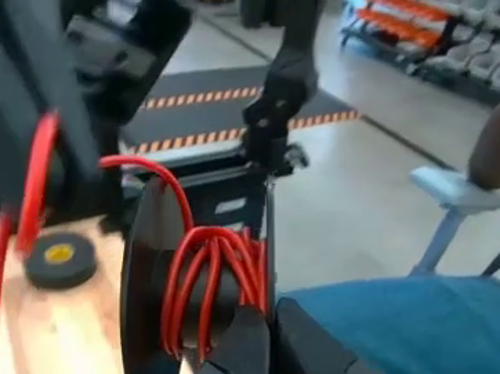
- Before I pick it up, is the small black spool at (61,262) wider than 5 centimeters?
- yes
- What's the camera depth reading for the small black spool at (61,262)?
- 47.3 centimeters
